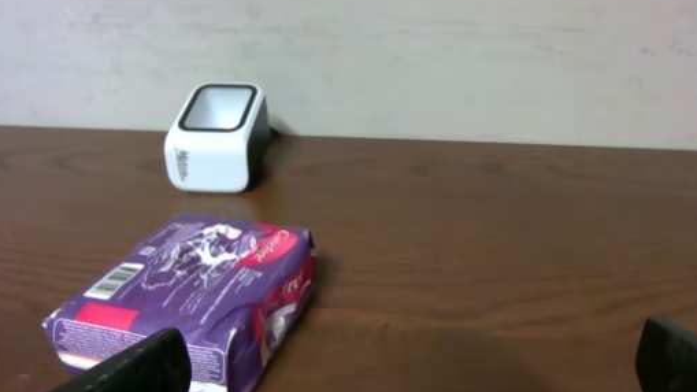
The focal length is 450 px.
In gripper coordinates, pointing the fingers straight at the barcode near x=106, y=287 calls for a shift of 7.2 in left and 3.4 in down.
